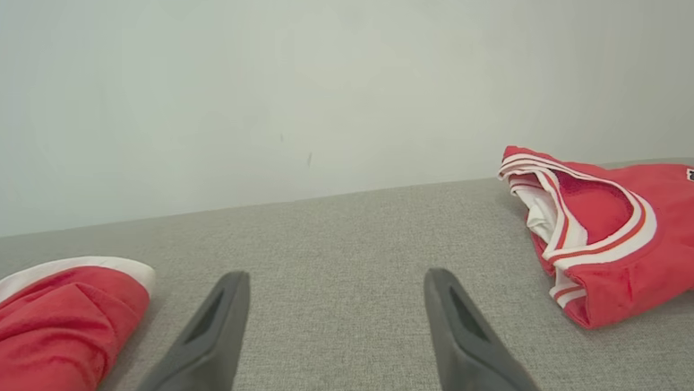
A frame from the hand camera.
- Depth estimate for the spot at pixel column 507, row 134, please.
(A) 61.2cm
(B) 88.9cm
(C) 129.3cm
(D) 188.1cm
- (A) 61.2cm
- Estimate the distance from the camera to the spot at pixel column 561, row 205.
(A) 14.0cm
(B) 28.8cm
(C) 59.0cm
- (B) 28.8cm
- Need depth of the spot at pixel column 607, row 212 from the camera.
(A) 55.1cm
(B) 28.6cm
- (B) 28.6cm
